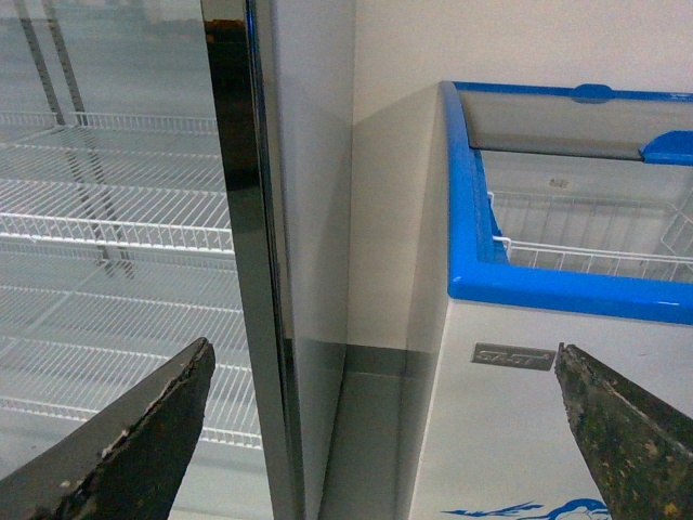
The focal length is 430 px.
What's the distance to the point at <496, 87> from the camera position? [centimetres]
Its depth is about 75.9 centimetres.
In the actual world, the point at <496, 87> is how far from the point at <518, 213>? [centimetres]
I'd say 23.1 centimetres.
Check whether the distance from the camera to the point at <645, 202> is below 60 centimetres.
no
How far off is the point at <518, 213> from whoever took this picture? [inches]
It's roughly 31.9 inches from the lens.
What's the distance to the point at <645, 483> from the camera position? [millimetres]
Somewhere near 74 millimetres.
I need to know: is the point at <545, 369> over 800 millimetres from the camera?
no
